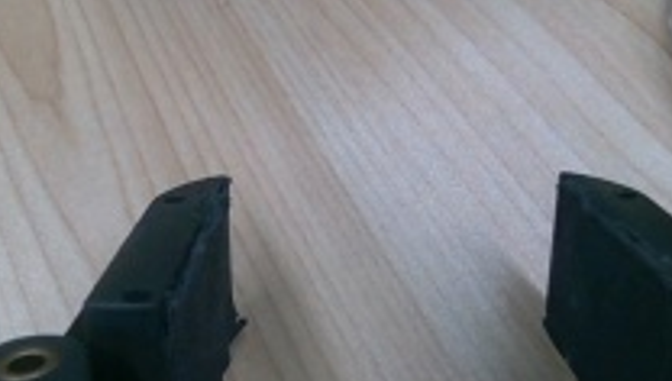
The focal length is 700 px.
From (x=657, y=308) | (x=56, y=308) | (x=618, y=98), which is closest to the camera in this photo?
(x=657, y=308)

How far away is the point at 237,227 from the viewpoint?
116mm

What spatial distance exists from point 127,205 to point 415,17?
6.7cm

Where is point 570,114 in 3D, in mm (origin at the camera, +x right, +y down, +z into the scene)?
(43, -14, 128)

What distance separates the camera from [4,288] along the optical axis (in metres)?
0.111

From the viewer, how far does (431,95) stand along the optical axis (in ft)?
0.428

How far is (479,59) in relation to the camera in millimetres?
135

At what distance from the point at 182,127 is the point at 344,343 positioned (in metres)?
0.049

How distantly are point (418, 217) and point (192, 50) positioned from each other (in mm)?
56

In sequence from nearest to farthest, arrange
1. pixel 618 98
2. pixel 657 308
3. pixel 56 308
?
pixel 657 308 → pixel 56 308 → pixel 618 98

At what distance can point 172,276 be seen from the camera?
66 millimetres

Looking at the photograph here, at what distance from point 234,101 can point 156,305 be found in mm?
74

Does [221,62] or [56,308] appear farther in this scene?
[221,62]

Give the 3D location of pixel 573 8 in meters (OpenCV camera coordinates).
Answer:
(0.048, -0.037, 0.141)

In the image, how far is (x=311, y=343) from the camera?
0.349 ft

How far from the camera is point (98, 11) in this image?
0.465 ft

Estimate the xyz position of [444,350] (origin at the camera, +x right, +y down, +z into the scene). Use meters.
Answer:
(0.016, 0.024, 0.106)

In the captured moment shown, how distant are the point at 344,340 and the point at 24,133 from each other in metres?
0.069

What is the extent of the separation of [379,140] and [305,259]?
0.087ft

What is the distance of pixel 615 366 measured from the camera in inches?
3.02

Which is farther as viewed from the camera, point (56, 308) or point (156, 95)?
point (156, 95)

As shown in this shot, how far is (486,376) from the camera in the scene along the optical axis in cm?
10.4

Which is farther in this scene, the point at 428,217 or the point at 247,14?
the point at 247,14
